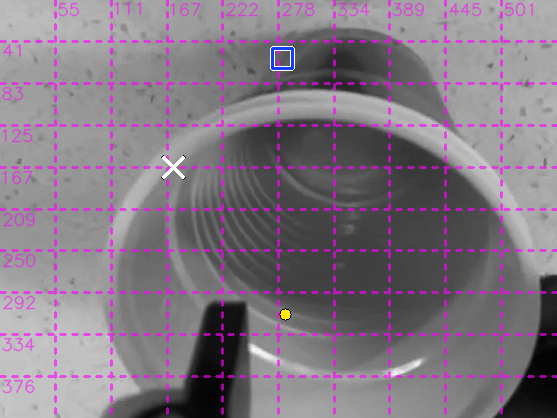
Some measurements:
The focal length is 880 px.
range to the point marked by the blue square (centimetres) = 29.4
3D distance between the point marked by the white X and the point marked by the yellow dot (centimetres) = 6.5
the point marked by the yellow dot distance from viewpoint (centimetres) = 22.5
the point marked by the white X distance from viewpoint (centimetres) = 17.5
